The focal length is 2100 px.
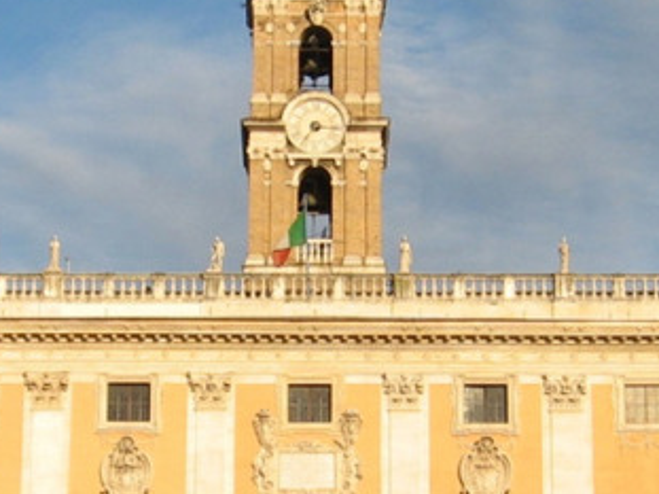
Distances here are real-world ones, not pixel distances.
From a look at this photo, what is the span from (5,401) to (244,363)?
6463 millimetres

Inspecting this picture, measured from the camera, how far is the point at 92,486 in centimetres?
5506

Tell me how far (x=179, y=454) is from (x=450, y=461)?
23.6 feet

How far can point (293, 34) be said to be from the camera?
229 ft

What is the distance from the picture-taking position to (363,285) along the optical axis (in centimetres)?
5711

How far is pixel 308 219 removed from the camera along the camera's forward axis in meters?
68.4

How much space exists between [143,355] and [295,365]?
4096 millimetres

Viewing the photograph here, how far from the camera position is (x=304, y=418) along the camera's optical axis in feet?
184

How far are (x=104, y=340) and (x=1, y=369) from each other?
9.46 feet

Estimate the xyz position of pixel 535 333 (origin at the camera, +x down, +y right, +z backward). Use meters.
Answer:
(2.31, 5.43, -55.96)

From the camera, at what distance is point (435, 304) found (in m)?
56.6

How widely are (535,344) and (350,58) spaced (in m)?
16.7

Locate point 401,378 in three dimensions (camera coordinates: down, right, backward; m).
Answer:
(3.51, 1.92, -56.16)

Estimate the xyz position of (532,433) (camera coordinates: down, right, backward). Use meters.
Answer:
(4.94, 5.37, -55.82)

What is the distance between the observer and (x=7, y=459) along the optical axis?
55.1 meters

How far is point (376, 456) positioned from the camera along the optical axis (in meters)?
55.7

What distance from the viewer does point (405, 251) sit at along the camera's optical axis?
61.5 meters
